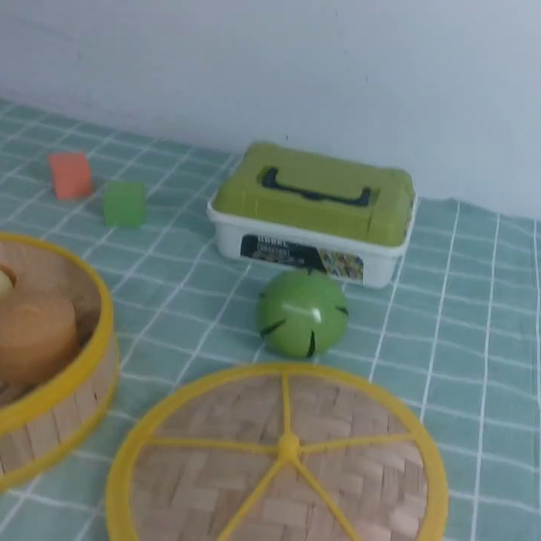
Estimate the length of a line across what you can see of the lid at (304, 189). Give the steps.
Real span ≈ 16.5 cm
Opposite edges: (232, 175), (411, 211)
Span in pixels = √((411 − 232)² + (211 − 175)²) = 183 px
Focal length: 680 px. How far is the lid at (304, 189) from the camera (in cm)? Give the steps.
Distance from the camera = focal length × real span ÷ span in pixels = 680 × 16.5 ÷ 183 = 61.3 cm
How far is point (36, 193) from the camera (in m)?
0.686
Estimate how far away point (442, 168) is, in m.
0.766
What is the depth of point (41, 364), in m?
0.450
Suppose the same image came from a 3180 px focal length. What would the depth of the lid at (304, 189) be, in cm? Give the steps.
Distance from the camera = focal length × real span ÷ span in pixels = 3180 × 16.5 ÷ 183 = 286.7 cm
